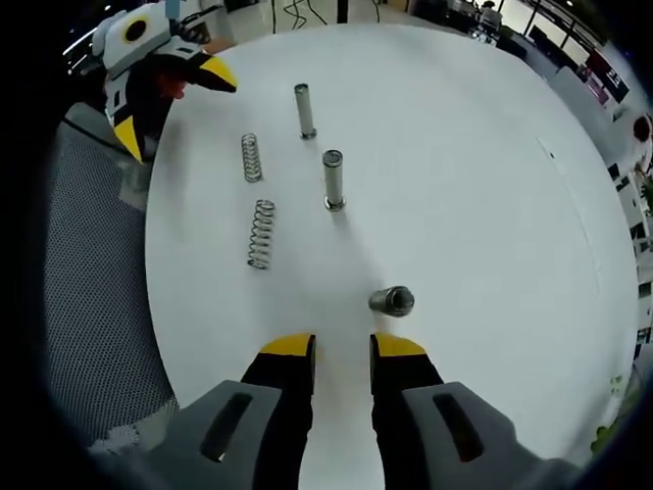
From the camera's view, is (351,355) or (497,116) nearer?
(351,355)

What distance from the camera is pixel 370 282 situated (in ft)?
0.505

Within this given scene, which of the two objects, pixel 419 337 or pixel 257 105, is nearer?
pixel 419 337

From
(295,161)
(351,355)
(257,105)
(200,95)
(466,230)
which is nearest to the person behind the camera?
(351,355)

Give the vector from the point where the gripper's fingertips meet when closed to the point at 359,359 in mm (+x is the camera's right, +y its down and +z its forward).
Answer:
(14, 22, 11)

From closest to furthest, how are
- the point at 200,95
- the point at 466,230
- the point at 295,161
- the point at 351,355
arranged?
the point at 351,355
the point at 466,230
the point at 295,161
the point at 200,95

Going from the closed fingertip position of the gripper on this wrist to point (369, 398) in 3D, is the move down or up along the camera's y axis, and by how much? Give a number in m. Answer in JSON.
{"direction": "down", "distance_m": 0.053}

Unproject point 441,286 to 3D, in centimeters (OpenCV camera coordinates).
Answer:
(8.3, 3.4, 15.1)

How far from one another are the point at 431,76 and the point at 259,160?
0.992 ft

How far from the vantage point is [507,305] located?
14.3 centimetres

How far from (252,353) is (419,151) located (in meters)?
0.234

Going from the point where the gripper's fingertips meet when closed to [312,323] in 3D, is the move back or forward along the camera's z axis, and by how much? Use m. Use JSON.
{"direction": "forward", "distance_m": 0.020}

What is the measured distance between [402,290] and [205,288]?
0.492 ft

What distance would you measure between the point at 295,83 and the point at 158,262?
0.900 ft

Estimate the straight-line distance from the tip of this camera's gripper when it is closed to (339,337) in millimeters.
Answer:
17

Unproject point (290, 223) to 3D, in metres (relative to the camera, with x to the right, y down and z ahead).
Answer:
(-0.035, -0.015, 0.169)

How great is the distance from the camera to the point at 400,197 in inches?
6.89

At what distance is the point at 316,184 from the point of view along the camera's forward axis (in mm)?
179

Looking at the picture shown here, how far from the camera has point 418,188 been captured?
0.178m

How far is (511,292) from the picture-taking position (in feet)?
0.480

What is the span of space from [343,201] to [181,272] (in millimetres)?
157

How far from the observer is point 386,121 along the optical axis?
8.04 inches

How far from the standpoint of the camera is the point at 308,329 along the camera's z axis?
144 millimetres

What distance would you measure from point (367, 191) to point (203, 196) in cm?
15.5

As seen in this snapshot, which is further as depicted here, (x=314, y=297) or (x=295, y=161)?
(x=295, y=161)

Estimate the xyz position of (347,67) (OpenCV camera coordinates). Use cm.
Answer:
(1.9, -26.0, 24.4)

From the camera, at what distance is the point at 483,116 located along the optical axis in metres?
0.219
